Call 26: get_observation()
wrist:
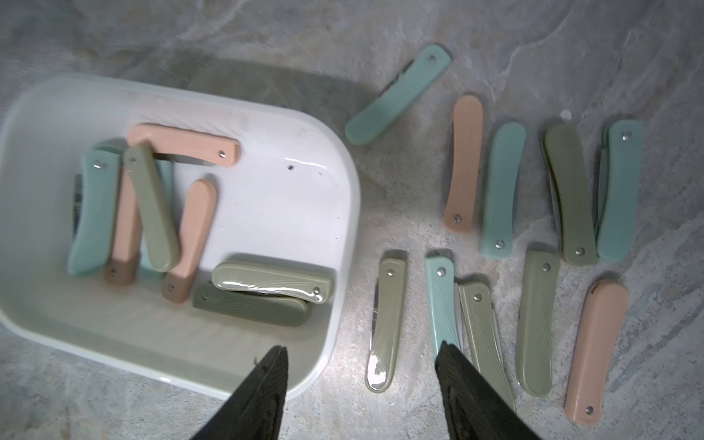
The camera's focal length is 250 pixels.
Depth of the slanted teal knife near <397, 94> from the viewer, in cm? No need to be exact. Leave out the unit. 20
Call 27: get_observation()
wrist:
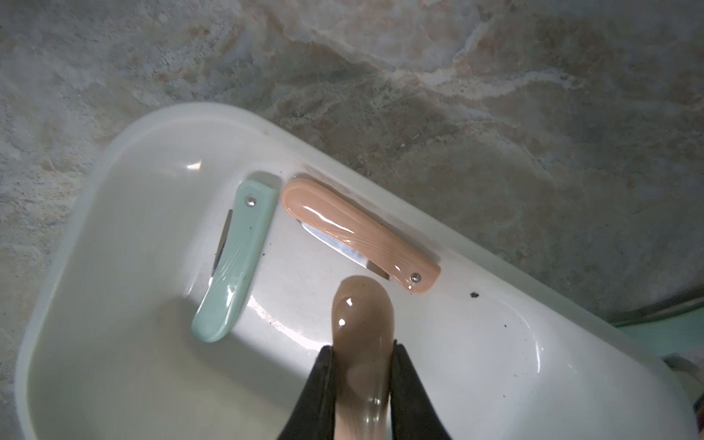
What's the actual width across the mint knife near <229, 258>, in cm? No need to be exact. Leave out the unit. 2
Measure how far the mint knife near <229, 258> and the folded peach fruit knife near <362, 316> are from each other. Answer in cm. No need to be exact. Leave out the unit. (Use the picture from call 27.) 10
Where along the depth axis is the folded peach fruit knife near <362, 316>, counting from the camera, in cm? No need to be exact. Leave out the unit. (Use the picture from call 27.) 9
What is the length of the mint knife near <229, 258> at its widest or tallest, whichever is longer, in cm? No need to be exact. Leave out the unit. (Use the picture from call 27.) 10
